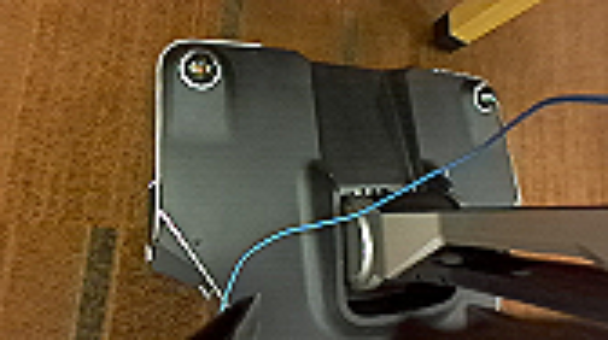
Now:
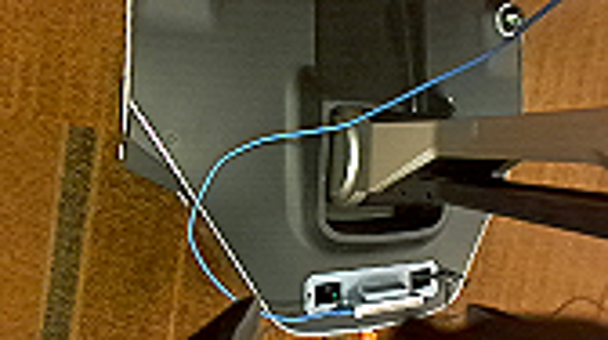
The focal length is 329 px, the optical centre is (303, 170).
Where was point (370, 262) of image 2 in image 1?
out of view
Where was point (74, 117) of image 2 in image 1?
[96, 219]
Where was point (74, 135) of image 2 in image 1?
[96, 236]
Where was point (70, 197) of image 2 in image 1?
[91, 298]
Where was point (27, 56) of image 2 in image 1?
[56, 167]
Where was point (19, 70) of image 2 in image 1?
[49, 180]
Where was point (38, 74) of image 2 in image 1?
[65, 182]
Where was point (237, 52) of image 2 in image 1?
[251, 156]
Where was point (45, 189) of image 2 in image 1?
[66, 293]
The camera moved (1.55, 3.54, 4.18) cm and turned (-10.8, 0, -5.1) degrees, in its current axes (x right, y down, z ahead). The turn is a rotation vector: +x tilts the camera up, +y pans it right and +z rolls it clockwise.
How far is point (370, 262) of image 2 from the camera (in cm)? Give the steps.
Same point in image 1: out of view, so can't triangulate
Estimated depth: about 46.7 cm
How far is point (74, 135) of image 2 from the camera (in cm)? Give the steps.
Same point in image 1: (96, 236)
Lens distortion: small
Corrected for the turn = (96, 236) rotated by (10.8, 0, 5.1) degrees = (97, 155)
Shift in x = 97 - 74 = 23 px
Pixels from centre = 97 - 303 = -206 px
Depth = (focal length * move right - pixels from centre * move ahead) / shift = (329 * 1.55 - (-206) * 4.18) / 23 = (509.95 - (-861.08)) / 23 = 1371.03 / 23 = 59.6 cm
